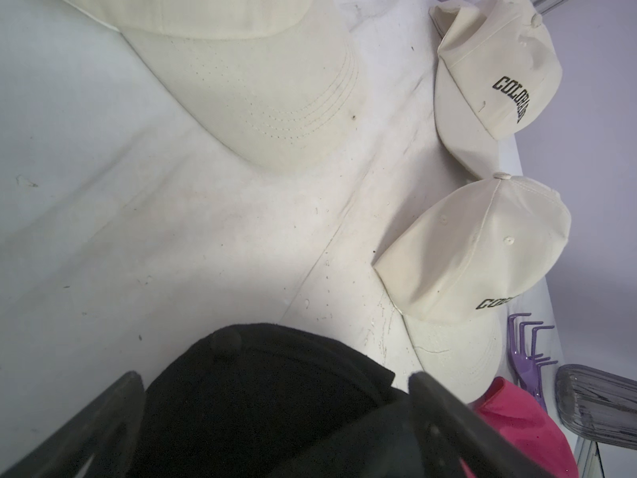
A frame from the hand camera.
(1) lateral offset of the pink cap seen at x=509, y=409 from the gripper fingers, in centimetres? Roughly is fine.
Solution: Right: 24cm
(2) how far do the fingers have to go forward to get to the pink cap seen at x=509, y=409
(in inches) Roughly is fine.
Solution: ~4in
